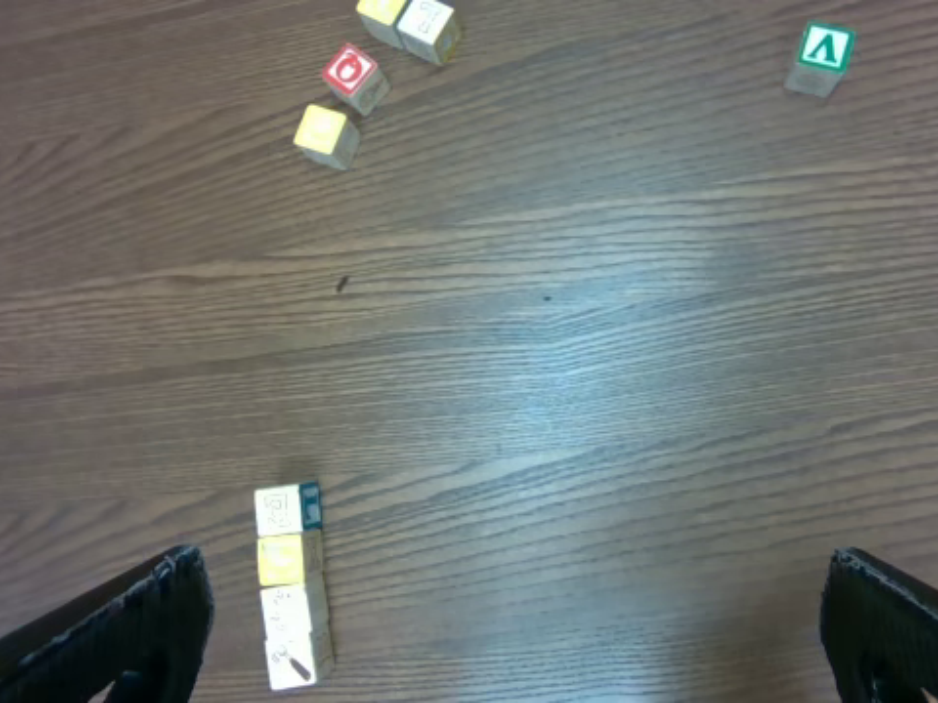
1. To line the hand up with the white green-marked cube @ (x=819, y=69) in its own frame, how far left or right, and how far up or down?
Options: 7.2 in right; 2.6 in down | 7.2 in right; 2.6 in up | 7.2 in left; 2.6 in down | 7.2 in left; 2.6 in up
7.2 in right; 2.6 in up
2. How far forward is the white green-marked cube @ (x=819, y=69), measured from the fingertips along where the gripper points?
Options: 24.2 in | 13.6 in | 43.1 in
13.6 in
